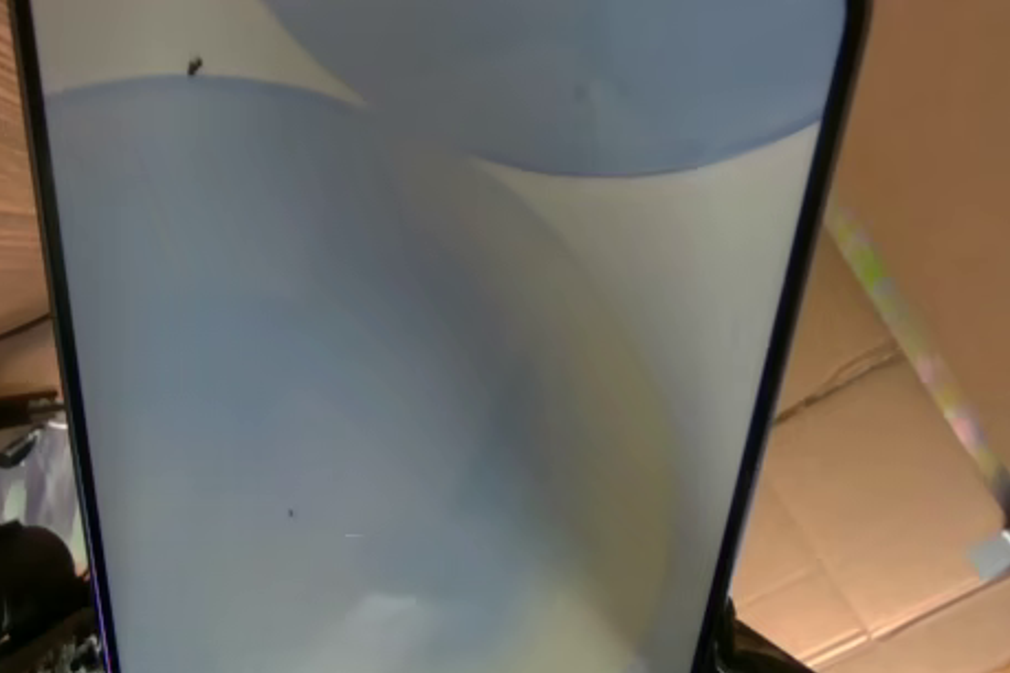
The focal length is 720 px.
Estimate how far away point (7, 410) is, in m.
0.542
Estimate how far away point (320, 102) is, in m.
0.067
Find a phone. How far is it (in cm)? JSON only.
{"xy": [427, 216], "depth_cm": 7.1}
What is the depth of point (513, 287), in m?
0.073
